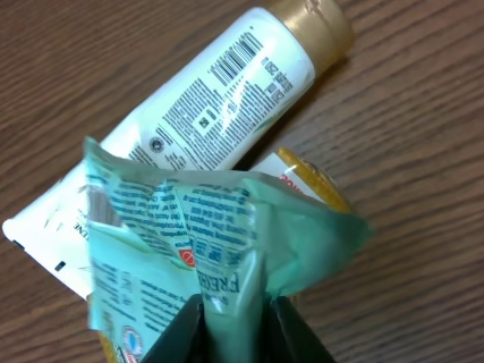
<question>In pixel coordinates where y counts downward from the top row, which of the green packet at x=222, y=235 or the barcode has the smaller y value?</question>
<answer>The barcode</answer>
<question>A scanner reads this picture one horizontal line at a time, beginning with the top line. Which of the green packet at x=222, y=235 or the barcode does it reach first?</question>
<answer>The barcode</answer>
<question>If the gripper always grabs whichever remaining object is closest to the camera, would it grab the barcode earlier than the green packet at x=222, y=235?</question>
<answer>No</answer>
